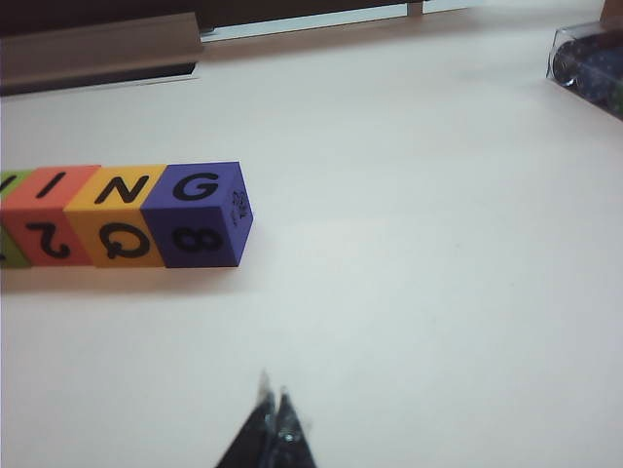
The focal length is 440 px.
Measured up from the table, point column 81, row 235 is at 3.1 centimeters.
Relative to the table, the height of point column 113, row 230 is 3.5 centimeters.
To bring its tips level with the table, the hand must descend 11.5 centimeters.
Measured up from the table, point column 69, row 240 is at 2.6 centimeters.
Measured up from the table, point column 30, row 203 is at 5.3 centimeters.
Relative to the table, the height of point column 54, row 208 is 5.2 centimeters.
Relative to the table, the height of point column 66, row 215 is 4.7 centimeters.
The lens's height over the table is 20.3 centimeters.
